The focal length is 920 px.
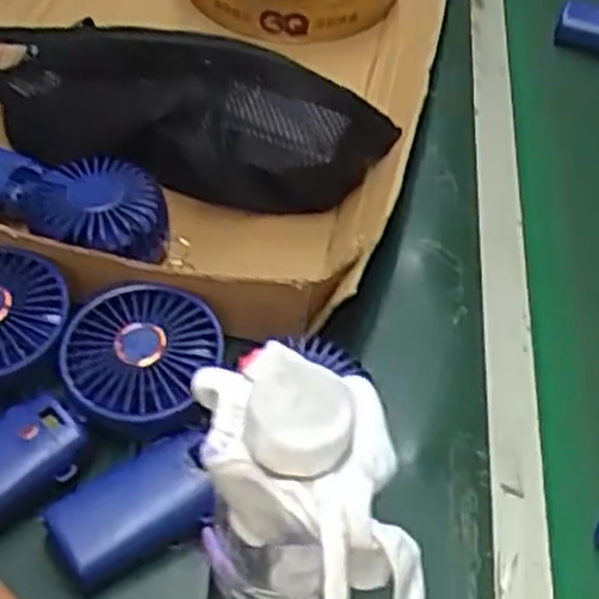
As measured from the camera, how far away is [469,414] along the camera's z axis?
0.538 m

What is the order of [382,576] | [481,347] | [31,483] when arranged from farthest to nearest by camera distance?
[481,347]
[31,483]
[382,576]

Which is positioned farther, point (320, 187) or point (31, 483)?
point (320, 187)

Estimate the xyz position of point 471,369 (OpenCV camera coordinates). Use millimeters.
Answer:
(103, 41, 559)

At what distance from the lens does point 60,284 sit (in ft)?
1.691

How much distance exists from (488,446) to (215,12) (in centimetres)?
42.0

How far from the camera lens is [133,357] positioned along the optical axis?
0.487 meters

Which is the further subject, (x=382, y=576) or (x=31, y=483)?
(x=31, y=483)

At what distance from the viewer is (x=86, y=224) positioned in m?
0.542

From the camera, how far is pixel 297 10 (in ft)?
2.345

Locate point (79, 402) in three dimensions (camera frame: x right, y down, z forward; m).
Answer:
(-0.116, 0.054, 0.485)

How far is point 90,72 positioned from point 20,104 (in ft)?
0.190

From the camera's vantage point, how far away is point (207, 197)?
0.618 meters

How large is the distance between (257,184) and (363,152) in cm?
8.1

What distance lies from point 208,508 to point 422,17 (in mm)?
508

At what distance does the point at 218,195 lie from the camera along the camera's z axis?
0.613m

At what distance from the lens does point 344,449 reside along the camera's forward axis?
0.360m

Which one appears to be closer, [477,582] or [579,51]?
[477,582]

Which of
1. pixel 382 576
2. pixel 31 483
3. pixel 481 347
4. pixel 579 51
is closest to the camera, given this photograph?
pixel 382 576

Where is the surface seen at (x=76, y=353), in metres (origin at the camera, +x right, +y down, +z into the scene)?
(-0.121, 0.029, 0.498)

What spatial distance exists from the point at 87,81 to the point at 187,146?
3.30 inches

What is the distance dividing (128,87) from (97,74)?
0.028 meters

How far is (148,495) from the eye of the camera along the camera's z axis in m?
0.453
